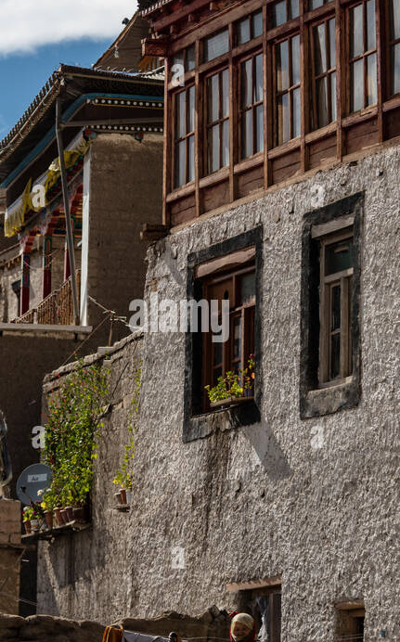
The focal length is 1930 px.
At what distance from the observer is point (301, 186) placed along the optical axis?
20938mm

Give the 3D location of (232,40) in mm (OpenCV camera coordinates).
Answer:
(377, -3264, 22515)

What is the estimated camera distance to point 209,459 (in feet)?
72.0

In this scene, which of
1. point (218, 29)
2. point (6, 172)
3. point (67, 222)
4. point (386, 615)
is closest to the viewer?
point (386, 615)

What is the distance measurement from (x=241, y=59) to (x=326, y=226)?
2.99m

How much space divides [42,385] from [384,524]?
11.8 metres

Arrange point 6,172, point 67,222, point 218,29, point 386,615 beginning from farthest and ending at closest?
point 6,172 → point 67,222 → point 218,29 → point 386,615

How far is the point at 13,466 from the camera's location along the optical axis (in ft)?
95.7

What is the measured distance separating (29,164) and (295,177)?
13.1m

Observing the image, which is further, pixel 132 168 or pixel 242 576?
pixel 132 168

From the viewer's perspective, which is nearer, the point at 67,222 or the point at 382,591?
the point at 382,591

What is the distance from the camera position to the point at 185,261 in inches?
903

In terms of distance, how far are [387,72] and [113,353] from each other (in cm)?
719

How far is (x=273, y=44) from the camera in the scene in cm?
2177

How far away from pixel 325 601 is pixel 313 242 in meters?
3.85

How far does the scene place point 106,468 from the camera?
25.7 meters

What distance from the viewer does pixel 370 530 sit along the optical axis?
742 inches

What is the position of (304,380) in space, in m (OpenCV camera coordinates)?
(1.10, 0.63, 20.25)

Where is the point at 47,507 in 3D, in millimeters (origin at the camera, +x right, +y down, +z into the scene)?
(-2137, 2612, 27024)

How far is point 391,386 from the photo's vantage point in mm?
18825

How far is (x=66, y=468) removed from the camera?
26.8 m

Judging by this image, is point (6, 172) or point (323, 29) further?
point (6, 172)

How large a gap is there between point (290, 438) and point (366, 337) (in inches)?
67.1
